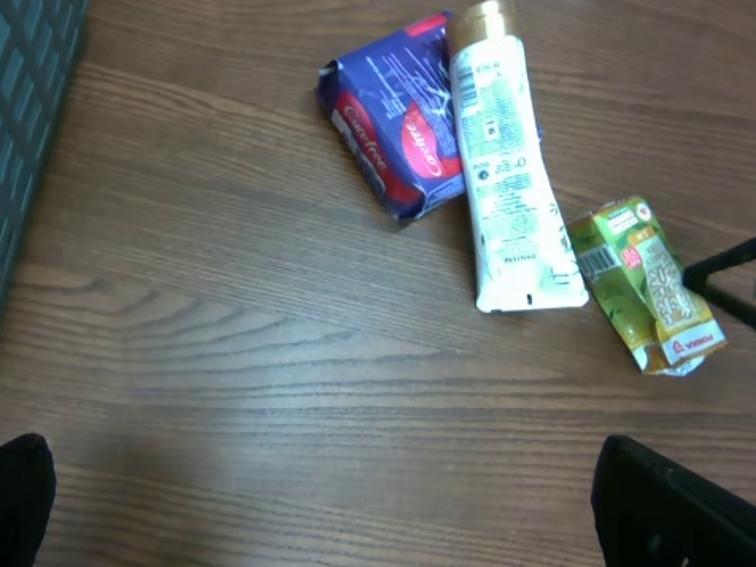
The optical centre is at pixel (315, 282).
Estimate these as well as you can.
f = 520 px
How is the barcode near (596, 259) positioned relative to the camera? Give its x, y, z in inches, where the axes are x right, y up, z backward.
(8.4, 0.7, -15.3)
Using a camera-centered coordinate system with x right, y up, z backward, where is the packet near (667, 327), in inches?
(9.9, -1.3, -14.4)
